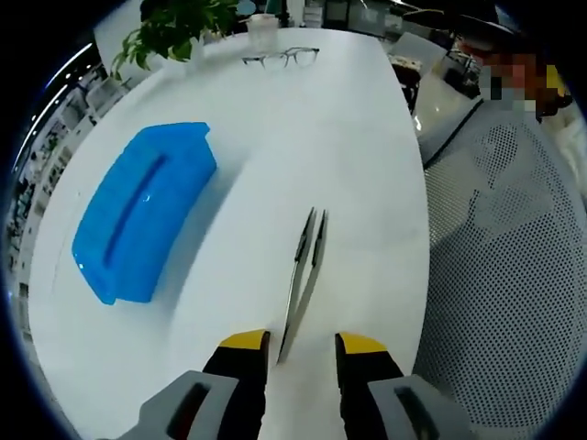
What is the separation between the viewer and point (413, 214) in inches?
6.23

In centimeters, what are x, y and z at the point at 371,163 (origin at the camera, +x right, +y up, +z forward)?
(6.8, 7.6, 17.9)

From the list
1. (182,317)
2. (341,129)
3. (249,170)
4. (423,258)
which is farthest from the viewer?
(341,129)

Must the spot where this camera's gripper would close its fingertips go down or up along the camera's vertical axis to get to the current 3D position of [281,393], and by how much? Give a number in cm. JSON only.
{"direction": "down", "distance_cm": 5.2}

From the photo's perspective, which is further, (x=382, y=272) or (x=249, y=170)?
(x=249, y=170)

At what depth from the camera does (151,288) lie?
0.122m

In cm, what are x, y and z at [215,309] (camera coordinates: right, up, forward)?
(-6.7, -5.3, 12.6)

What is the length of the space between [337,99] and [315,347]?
0.303 metres

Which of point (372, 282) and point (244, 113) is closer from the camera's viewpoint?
point (372, 282)

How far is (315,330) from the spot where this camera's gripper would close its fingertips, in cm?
1.0

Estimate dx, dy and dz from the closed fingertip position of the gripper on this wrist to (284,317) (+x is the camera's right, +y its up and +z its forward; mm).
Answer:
(-17, 3, 11)

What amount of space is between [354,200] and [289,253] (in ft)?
0.238

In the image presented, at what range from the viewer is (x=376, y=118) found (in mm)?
213

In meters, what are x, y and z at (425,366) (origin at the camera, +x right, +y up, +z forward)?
(0.108, -0.115, 0.121)

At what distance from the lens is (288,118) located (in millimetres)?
205

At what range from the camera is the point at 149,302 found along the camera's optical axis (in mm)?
121

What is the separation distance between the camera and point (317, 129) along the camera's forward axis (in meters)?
0.197

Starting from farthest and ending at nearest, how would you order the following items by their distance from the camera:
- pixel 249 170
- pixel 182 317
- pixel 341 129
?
pixel 341 129
pixel 249 170
pixel 182 317

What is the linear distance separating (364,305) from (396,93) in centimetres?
36.6

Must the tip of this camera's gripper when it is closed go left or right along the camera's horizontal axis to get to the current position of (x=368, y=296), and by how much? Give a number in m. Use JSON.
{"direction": "right", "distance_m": 0.043}

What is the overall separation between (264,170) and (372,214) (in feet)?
0.348

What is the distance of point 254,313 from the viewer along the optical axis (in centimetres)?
12.7

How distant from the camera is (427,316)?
0.146m

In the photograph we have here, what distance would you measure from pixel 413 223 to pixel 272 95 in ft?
0.853

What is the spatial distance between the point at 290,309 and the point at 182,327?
0.090 metres

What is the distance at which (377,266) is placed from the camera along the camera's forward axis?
0.462 ft

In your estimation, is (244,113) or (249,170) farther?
(244,113)
